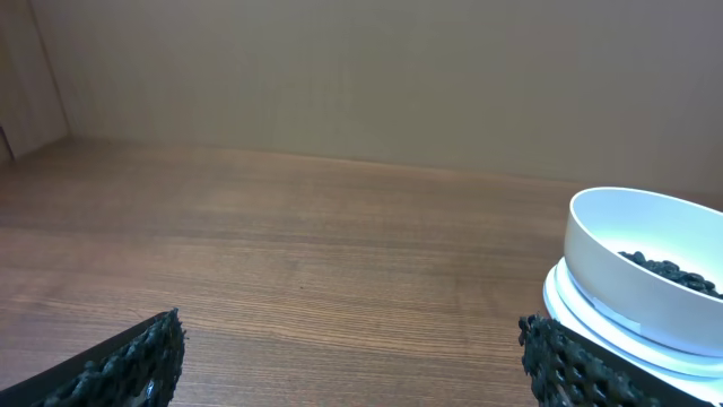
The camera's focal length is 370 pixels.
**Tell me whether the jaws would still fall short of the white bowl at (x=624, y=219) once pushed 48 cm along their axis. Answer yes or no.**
no

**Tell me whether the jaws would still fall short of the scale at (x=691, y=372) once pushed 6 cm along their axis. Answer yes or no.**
yes

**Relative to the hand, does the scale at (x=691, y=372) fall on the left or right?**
right

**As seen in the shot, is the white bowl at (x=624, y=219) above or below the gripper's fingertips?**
above

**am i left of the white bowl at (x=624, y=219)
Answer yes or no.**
yes

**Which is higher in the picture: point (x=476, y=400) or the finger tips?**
the finger tips

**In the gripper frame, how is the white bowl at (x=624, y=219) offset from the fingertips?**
right 25.9 cm / down 10.0 cm / forward 24.7 cm

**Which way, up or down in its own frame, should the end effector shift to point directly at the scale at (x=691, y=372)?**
down

